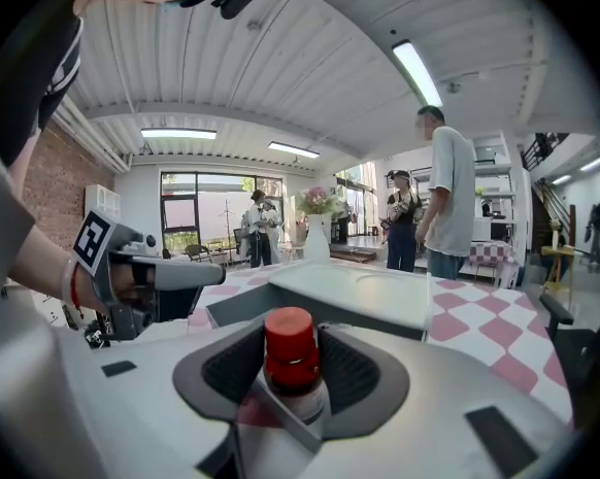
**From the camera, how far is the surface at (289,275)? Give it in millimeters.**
About 273 mm

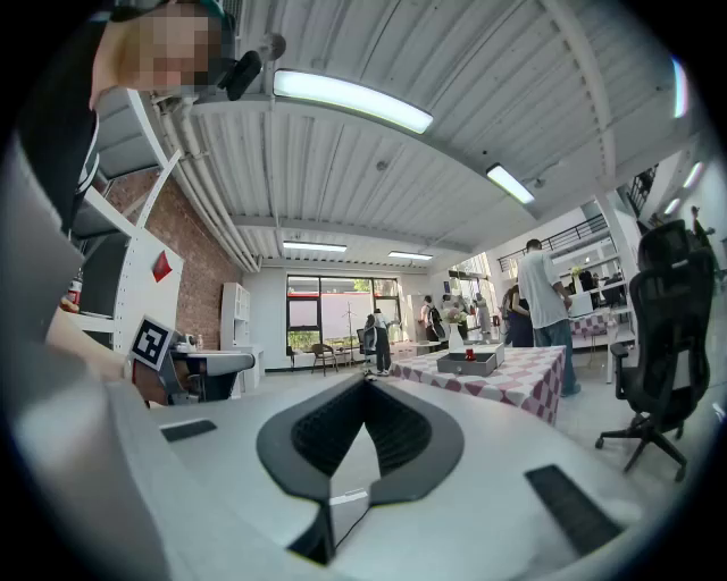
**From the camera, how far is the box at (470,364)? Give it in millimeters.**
About 599 mm

